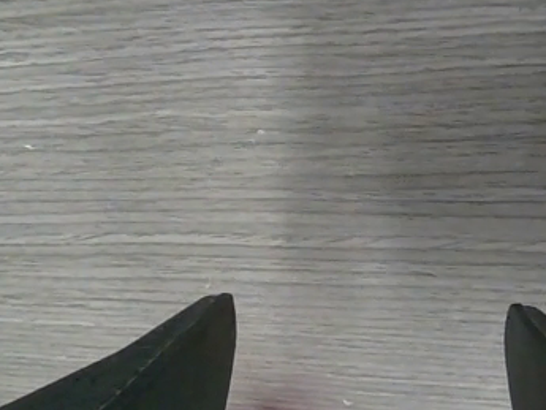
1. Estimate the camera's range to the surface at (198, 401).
It's roughly 5.0 in from the lens.
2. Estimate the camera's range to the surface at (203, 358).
It's roughly 5.1 in from the lens.
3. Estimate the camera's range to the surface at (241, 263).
It's roughly 7.8 in from the lens.
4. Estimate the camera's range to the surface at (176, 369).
It's roughly 4.5 in from the lens.
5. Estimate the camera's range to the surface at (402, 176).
It's roughly 6.8 in from the lens.
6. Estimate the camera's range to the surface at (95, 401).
It's roughly 3.6 in from the lens.
